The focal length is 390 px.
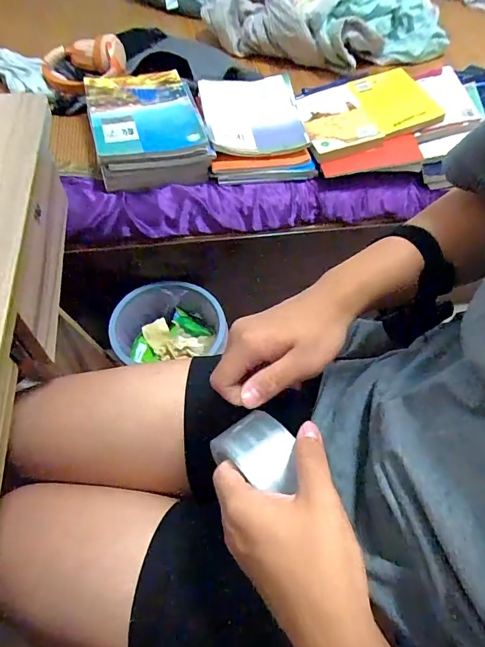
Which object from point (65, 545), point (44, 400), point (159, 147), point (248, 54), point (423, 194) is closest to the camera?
point (65, 545)

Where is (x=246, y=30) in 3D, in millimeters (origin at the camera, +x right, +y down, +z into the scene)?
(11, -841, 1133)

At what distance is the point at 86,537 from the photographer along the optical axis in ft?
1.19

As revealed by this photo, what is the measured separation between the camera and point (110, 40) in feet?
2.89

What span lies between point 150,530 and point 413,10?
157.0cm

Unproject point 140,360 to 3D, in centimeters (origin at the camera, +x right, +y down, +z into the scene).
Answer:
(-22.4, 8.1, 86.9)

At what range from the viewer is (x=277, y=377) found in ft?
0.99

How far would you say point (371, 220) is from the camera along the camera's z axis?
89.3cm

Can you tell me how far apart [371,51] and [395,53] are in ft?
0.32

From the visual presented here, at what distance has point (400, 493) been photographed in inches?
11.42

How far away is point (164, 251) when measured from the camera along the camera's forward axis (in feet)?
2.78

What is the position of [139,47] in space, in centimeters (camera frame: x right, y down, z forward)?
(-24.1, -64.3, 91.9)

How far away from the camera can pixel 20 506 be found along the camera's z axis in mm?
365

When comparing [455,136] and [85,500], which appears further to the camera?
[455,136]

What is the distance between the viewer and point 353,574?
224 millimetres

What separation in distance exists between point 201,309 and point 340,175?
0.44 meters

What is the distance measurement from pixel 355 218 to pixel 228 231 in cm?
28.9

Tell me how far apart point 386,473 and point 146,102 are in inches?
33.08

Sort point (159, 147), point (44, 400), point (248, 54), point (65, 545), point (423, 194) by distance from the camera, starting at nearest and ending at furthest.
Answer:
point (65, 545) < point (44, 400) < point (159, 147) < point (423, 194) < point (248, 54)

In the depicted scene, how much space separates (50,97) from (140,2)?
526mm

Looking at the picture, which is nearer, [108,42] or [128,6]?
[108,42]

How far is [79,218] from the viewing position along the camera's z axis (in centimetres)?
74.8

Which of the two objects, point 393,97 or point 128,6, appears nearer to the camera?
point 393,97
